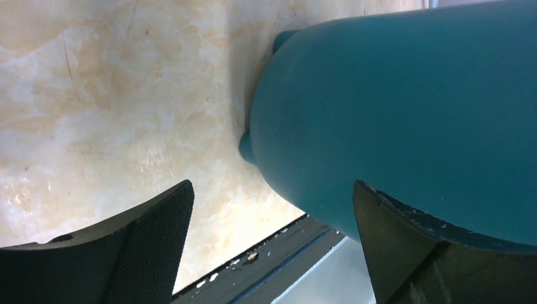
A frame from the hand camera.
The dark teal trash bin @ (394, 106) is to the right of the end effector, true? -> Yep
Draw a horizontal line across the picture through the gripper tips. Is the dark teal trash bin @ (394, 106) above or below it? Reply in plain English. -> The dark teal trash bin @ (394, 106) appears above the gripper tips in the picture.
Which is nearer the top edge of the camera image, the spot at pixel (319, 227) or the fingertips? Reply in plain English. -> The fingertips are closer to the top edge than the spot at pixel (319, 227).
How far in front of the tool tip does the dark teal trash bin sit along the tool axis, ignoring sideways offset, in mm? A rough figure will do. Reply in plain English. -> The approach-axis offset between the TCP and the dark teal trash bin is 40 mm.
